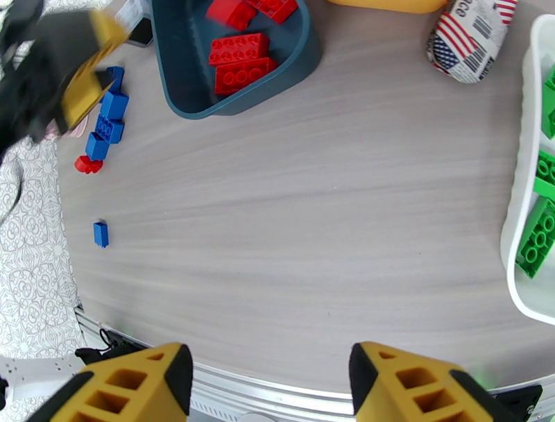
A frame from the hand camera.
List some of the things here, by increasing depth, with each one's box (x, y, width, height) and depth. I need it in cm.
1. American flag wrapped package: [427, 0, 91, 84]; 15.8 cm
2. yellow plastic object: [62, 10, 67, 120]; 20.0 cm
3. red toy brick: [206, 0, 51, 31]; 25.8 cm
4. red toy brick: [209, 33, 60, 32]; 26.1 cm
5. red toy brick: [215, 58, 62, 36]; 27.5 cm
6. blue plastic bin: [151, 0, 171, 119]; 29.5 cm
7. blue toy brick: [95, 115, 29, 29]; 39.0 cm
8. blue toy brick: [85, 132, 25, 29]; 40.8 cm
9. red toy brick: [74, 155, 29, 19]; 41.0 cm
10. blue toy brick: [93, 221, 16, 27]; 44.9 cm

